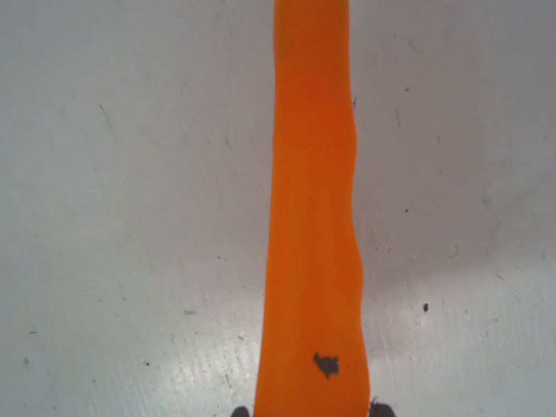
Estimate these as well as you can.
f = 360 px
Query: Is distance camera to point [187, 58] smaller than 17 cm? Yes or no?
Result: yes
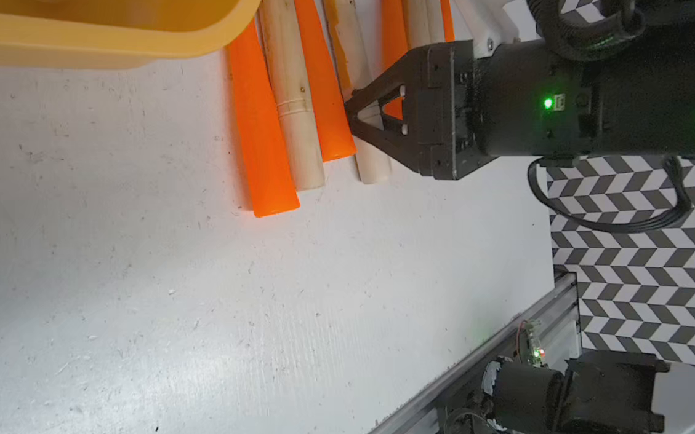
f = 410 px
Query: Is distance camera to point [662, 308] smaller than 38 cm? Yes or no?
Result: no
